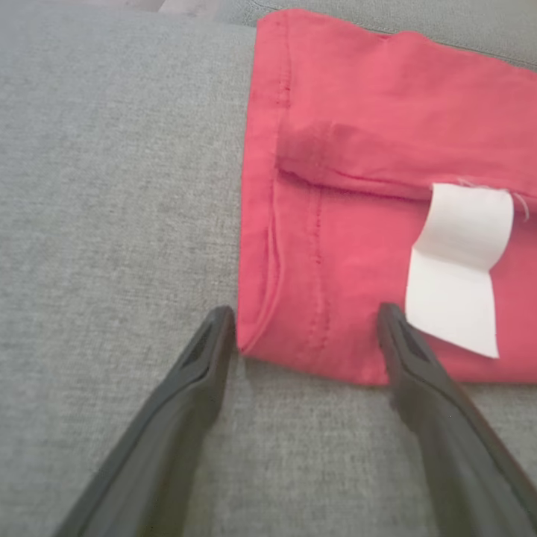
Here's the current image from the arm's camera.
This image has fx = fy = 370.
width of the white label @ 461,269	1.0 in
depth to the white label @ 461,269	4.5 in
